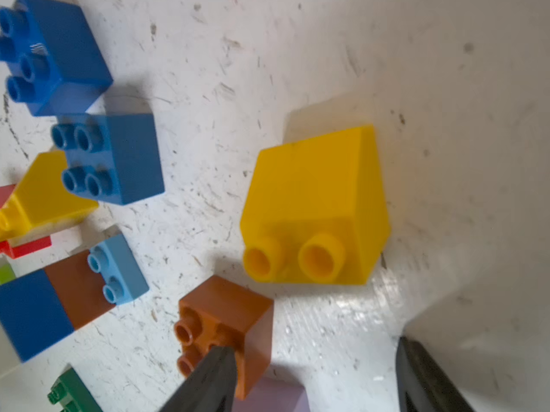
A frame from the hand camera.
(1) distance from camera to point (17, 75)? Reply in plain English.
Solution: The camera sees point (17, 75) at a depth of 13.1 cm.
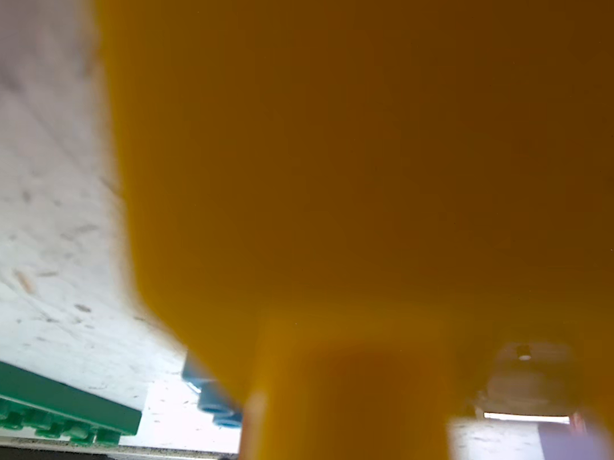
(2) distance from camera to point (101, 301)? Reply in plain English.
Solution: The camera sees point (101, 301) at a depth of 8.2 cm.
